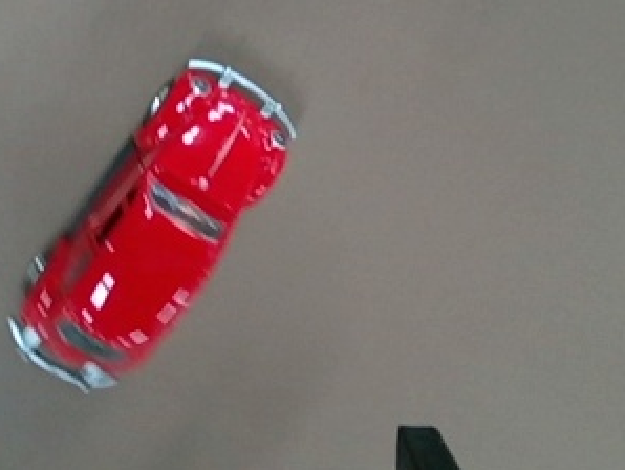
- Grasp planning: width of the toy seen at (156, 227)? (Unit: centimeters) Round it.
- 5 centimetres
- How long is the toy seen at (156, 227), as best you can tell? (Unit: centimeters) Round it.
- 12 centimetres
